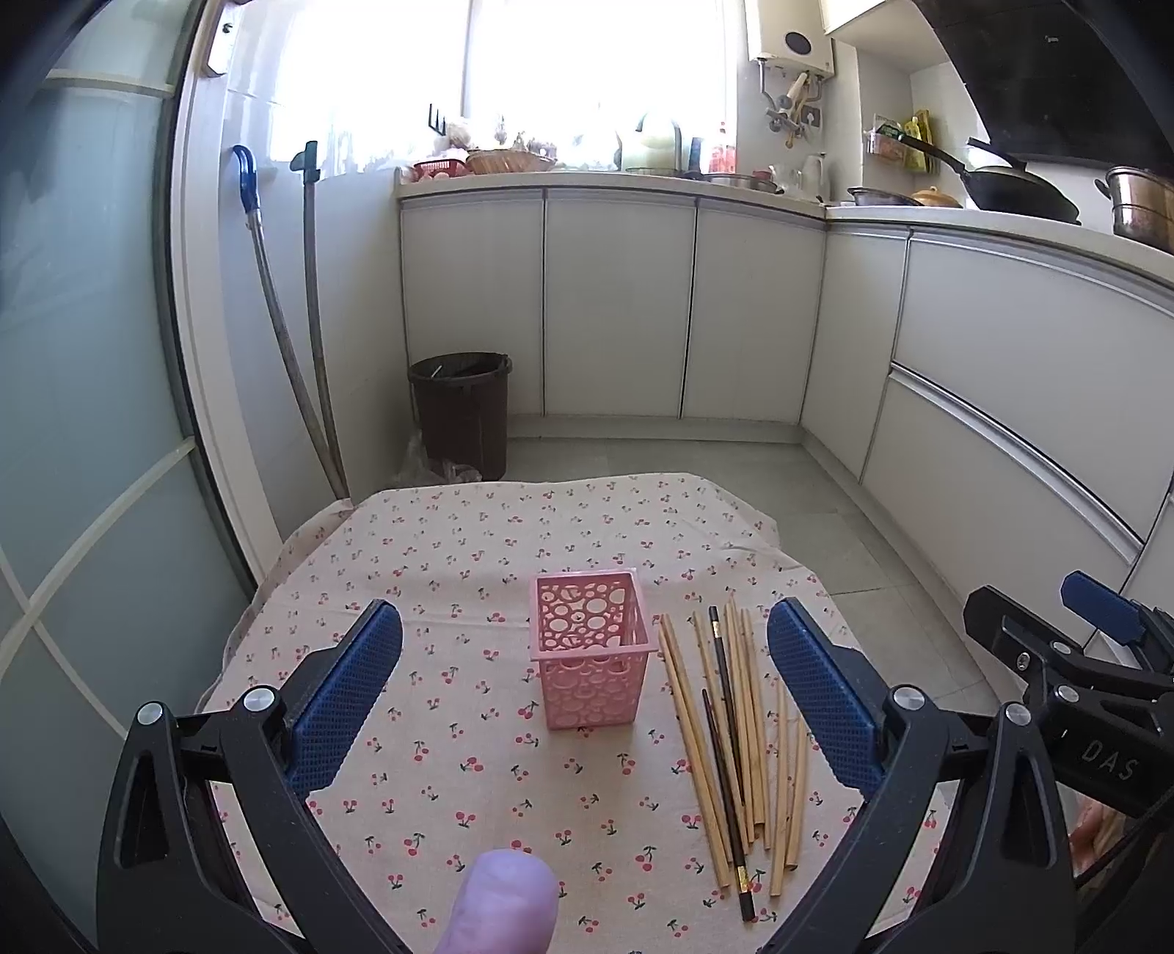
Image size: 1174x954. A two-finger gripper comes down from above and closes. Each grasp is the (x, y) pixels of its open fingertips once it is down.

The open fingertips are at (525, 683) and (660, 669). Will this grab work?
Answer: Yes

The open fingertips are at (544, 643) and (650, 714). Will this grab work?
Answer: No

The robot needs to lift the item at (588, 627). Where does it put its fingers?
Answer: [[523, 666], [661, 674]]

